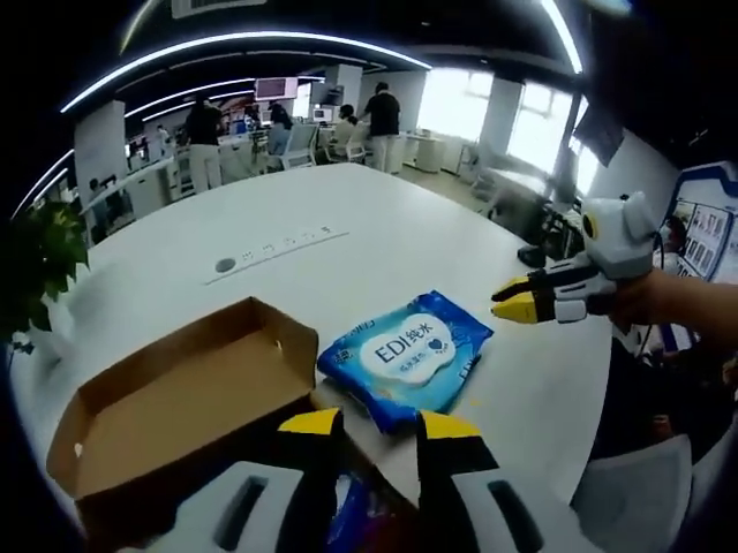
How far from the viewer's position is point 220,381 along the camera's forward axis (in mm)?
167

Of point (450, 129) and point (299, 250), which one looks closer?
point (299, 250)

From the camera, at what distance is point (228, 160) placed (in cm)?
192.8

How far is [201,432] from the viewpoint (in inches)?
4.27

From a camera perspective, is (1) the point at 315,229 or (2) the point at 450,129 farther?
(2) the point at 450,129

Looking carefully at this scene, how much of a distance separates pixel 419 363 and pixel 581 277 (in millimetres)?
194

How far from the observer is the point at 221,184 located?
2012mm

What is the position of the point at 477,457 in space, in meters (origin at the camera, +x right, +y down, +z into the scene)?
(0.033, 0.054, 0.066)

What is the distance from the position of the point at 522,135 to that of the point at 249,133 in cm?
490.1

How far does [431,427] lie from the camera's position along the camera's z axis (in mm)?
93

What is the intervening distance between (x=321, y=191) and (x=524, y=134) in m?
4.057

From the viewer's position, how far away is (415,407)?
0.198 metres

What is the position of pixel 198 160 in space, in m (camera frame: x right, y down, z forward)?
(-1.798, -1.383, 1.581)

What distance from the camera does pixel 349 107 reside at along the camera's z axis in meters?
2.267

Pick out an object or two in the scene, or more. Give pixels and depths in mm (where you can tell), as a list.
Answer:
- white table (346,213): 545 mm
- open brown cardboard shoe box (173,396)

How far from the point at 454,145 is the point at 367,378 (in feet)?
15.581

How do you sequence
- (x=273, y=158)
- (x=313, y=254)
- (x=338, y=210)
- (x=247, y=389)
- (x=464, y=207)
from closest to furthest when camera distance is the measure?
(x=247, y=389) → (x=313, y=254) → (x=338, y=210) → (x=464, y=207) → (x=273, y=158)

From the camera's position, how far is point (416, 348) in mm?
243
